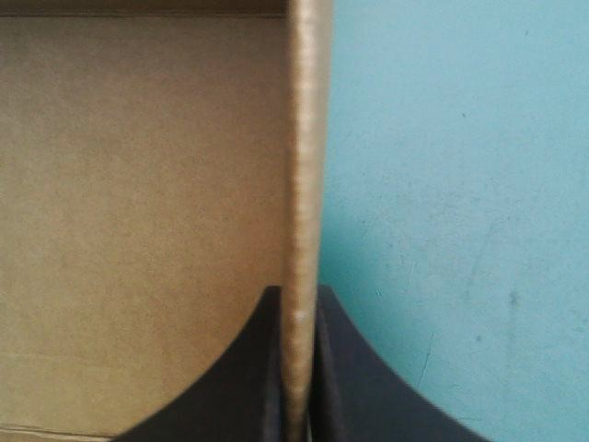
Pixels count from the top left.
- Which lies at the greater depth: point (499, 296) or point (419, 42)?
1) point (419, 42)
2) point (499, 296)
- 1) point (419, 42)
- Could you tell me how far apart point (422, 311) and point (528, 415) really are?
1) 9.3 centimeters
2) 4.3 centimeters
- 1) 9.3 centimeters
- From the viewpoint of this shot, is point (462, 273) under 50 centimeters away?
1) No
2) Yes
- 2) Yes
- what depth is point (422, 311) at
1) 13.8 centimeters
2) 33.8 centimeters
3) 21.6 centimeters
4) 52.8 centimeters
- 2) 33.8 centimeters
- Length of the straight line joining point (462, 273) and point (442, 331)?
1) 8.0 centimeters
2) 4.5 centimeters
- 2) 4.5 centimeters
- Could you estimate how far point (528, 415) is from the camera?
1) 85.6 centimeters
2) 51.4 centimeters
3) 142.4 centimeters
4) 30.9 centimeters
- 4) 30.9 centimeters
